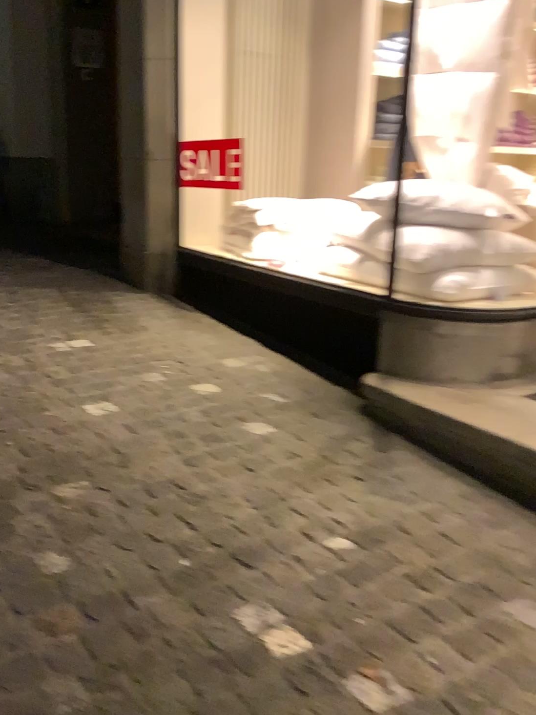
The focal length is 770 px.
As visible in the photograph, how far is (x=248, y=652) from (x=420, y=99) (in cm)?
309

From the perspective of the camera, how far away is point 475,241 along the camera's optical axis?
3070mm

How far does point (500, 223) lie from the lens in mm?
3187

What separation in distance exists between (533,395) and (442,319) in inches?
17.4

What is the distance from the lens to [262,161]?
188 inches

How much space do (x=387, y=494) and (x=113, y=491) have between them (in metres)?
0.84

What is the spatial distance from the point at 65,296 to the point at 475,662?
10.8ft

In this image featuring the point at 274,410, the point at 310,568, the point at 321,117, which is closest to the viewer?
the point at 310,568

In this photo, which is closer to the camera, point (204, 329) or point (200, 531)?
point (200, 531)

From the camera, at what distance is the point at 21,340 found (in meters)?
3.59

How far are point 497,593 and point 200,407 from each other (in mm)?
1410

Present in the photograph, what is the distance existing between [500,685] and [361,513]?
28.8 inches

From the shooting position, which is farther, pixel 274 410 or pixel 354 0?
pixel 354 0

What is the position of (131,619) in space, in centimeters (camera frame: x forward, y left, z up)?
(175, 31, -60)

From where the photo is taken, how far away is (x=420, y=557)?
2056mm

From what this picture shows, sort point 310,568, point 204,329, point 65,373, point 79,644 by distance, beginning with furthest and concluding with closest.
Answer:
point 204,329, point 65,373, point 310,568, point 79,644

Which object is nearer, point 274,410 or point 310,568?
point 310,568

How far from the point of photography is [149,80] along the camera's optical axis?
444cm

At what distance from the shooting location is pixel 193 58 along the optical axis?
4407mm

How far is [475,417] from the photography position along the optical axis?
2.62 m

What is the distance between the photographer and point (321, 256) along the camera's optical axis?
3715 millimetres

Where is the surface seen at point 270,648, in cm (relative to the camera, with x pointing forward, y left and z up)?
(168, 0, -64)

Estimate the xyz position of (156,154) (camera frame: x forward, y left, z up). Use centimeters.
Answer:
(449, 64, 118)
